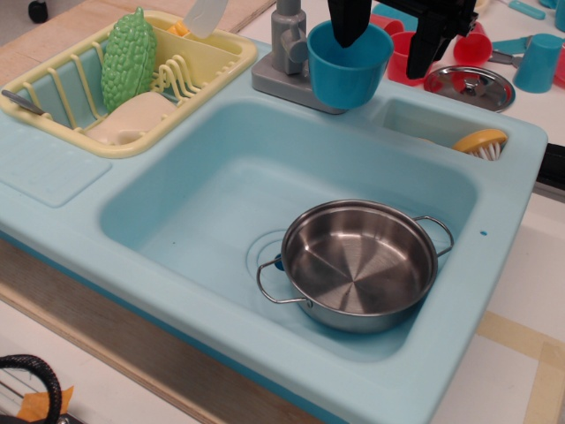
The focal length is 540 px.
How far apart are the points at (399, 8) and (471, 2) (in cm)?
4.4
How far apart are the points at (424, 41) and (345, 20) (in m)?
0.057
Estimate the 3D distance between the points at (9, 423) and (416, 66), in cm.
29.5
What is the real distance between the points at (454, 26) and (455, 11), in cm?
0.8
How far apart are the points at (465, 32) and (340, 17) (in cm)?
8.1
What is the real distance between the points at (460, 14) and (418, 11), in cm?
2.5
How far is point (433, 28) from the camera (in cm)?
29.8
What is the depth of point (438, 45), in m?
0.306
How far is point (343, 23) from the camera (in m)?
0.342
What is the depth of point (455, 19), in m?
0.296
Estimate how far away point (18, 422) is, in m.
0.259
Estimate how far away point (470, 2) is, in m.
0.286
